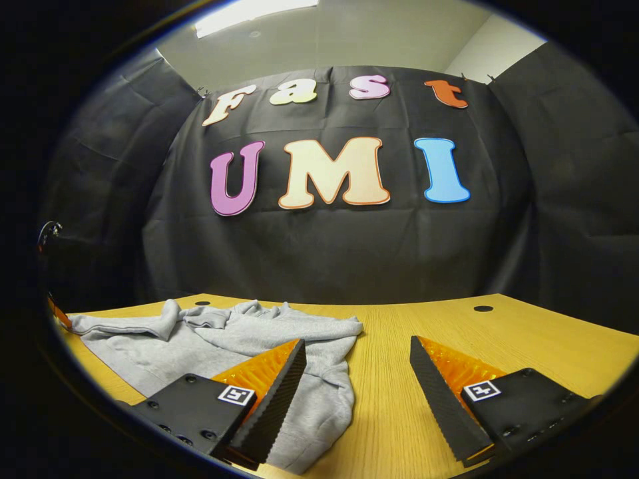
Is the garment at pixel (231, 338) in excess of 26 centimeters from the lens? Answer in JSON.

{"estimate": true}

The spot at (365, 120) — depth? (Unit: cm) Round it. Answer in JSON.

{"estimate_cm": 74}

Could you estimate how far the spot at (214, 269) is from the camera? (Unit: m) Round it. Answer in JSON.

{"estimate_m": 0.85}

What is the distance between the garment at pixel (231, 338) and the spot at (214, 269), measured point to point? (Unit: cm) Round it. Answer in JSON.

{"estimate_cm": 59}

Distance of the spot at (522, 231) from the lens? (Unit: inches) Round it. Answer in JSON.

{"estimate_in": 23}

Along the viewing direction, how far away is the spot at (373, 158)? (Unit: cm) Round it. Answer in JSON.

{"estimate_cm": 72}

